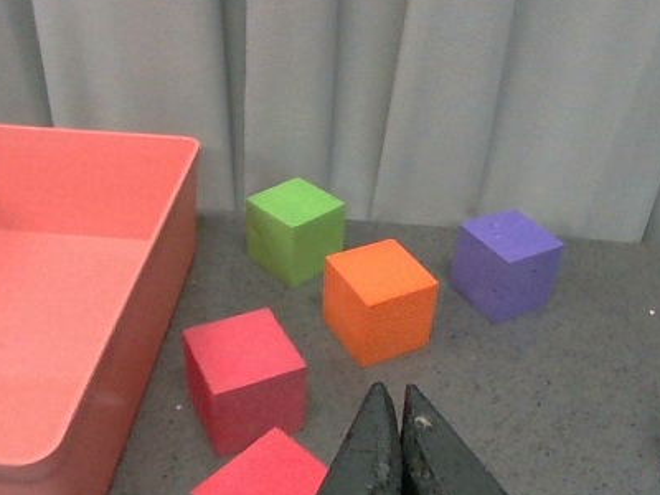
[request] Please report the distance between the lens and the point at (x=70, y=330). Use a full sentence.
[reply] The estimated depth of the point at (x=70, y=330) from the camera is 49 centimetres.
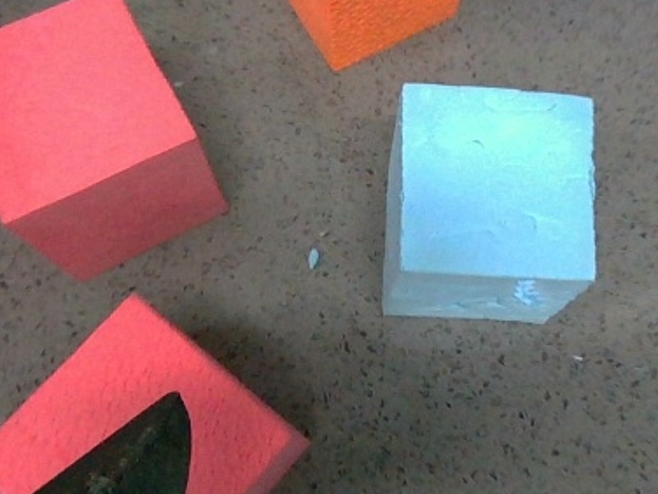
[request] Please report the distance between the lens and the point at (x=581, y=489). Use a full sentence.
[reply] The estimated depth of the point at (x=581, y=489) from the camera is 23 centimetres.
